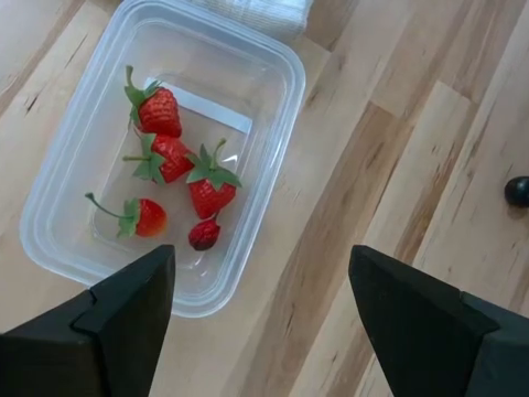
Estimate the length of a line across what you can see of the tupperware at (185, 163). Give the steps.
Real size ≈ 12.5 cm
Opposite edges: (65, 115), (269, 197)
Apparent size = √((269 - 65)² + (197 - 115)²) = 220 px
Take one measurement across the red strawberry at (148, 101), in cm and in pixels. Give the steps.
Real size ≈ 2.7 cm
Opposite edges: (132, 105), (173, 96)
Apparent size = √((173 - 132)² + (105 - 96)²) = 42 px
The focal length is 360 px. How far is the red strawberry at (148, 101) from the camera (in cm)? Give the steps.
Distance from the camera = focal length · real size / apparent size = 360 · 2.7 / 42 = 23.1 cm
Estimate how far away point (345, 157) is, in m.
0.276
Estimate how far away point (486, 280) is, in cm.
28.1
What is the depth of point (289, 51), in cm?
22.1
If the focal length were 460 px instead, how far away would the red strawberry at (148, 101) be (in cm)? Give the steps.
Distance from the camera = focal length · real size / apparent size = 460 · 2.7 / 42 = 29.6 cm
